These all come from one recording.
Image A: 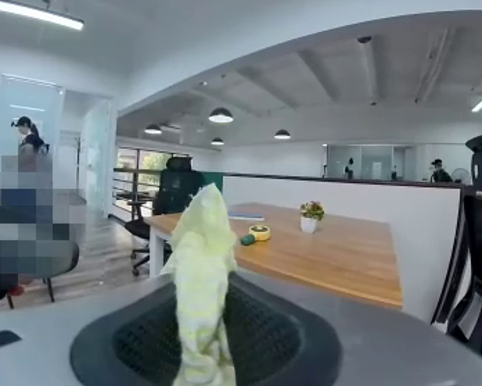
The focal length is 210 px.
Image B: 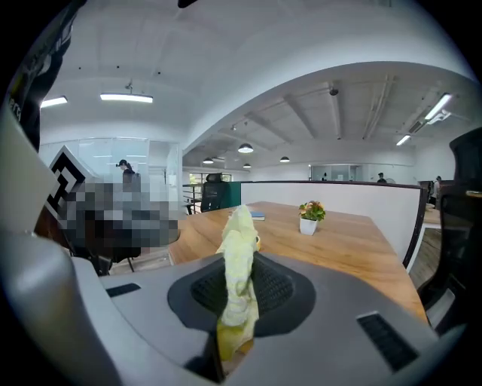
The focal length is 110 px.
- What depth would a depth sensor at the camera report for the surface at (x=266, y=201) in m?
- 1.27 m
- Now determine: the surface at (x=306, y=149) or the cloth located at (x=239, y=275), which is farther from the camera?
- The surface at (x=306, y=149)
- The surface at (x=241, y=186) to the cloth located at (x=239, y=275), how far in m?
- 1.49 m
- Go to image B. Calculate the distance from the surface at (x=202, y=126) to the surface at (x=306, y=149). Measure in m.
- 4.98 m
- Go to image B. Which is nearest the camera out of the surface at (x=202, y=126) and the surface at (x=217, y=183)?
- The surface at (x=217, y=183)
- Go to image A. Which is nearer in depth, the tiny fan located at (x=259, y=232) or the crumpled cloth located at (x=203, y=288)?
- The crumpled cloth
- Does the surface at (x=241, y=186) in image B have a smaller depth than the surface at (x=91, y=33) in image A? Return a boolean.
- True
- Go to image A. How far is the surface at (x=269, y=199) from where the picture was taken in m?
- 1.76 m
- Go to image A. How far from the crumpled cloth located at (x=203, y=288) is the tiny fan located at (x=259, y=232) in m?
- 0.74 m
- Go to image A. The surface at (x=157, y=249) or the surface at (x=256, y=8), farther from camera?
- The surface at (x=256, y=8)
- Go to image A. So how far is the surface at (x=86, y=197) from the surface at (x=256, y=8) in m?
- 5.06 m
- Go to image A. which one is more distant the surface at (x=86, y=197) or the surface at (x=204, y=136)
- The surface at (x=204, y=136)
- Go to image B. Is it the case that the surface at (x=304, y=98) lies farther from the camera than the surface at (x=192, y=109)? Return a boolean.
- False
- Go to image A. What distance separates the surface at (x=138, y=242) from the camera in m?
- 2.85 m
